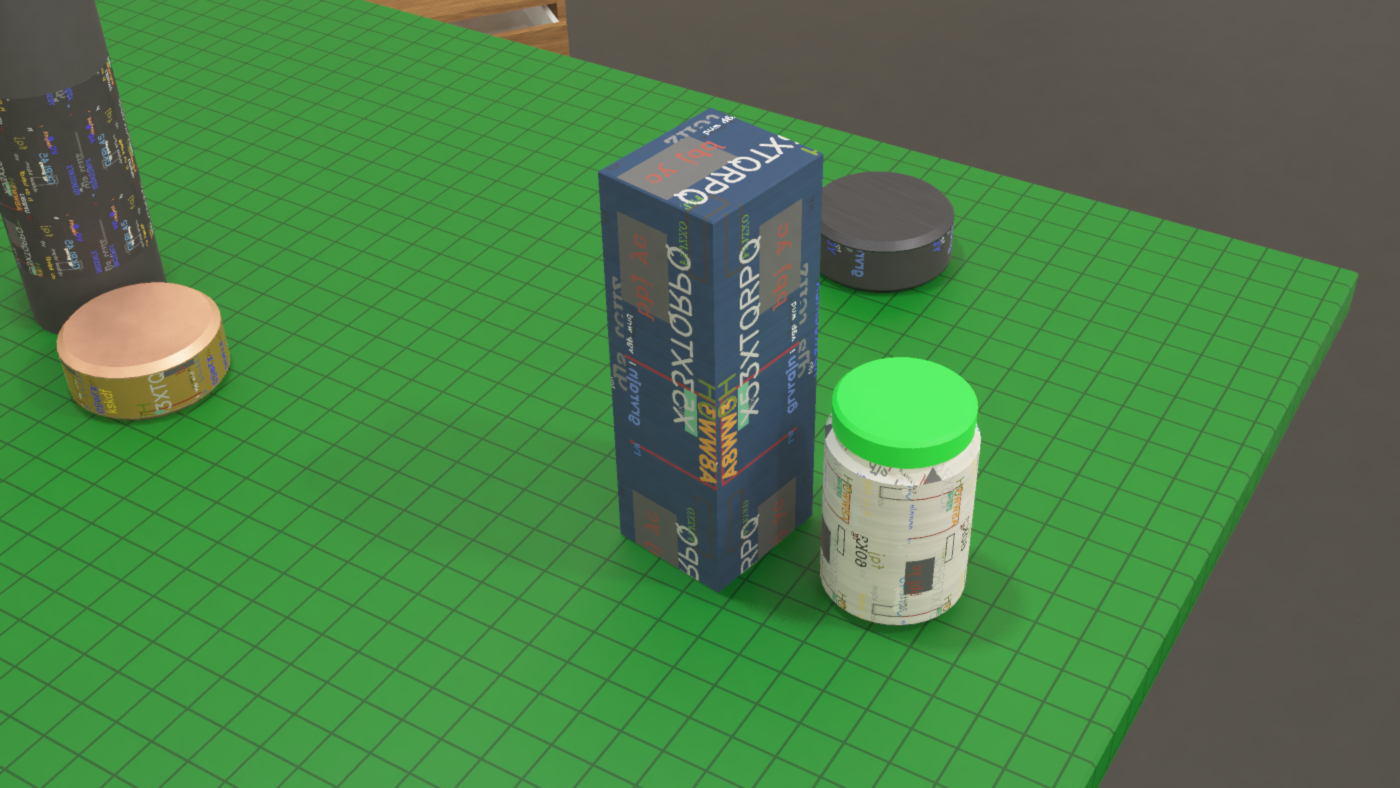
The can at <884, 232> or the jar at <898, 490>, which one's closer? Tell me briefly.
Answer:
The jar, I think.
closest to cam between pixel <100, 358> and the box at <713, 340>? Tell me briefly.
Answer:
Closer: the box at <713, 340>
Which one is more distant from the lens: pixel <827, 19> or pixel <147, 91>? Tell me briefly.
Answer:
Pixel <827, 19> is further.
Is pixel <686, 233> more remote from the camera than pixel <863, 287>?
Answer:
No.
Can you estimate how far pixel <863, 287> is from the can at <884, 232>, in meters? Tell me briefly.
Answer:
Around 0.034 metres, point to point.
Work out how far pixel <924, 538> is from the camera's viewpoint. In meters, please. Tell me briefly.
Answer:
It's 0.730 metres away.
Tell me how far into the scene pixel <713, 133> sits, measured from the camera. In meters, please. Tell me briefly.
Answer:
Depth: 0.716 metres.
